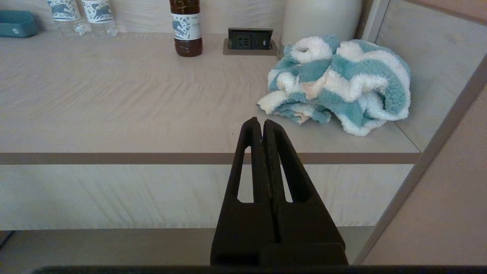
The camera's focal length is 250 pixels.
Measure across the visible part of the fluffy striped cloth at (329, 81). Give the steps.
Real size ≈ 19.9 cm
Endpoints: (271, 70), (410, 98)
Size in pixels = √((410 − 271)² + (98 − 70)²) = 142 px
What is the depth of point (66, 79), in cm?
45.3
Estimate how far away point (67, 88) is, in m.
0.430
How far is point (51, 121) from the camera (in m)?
0.351
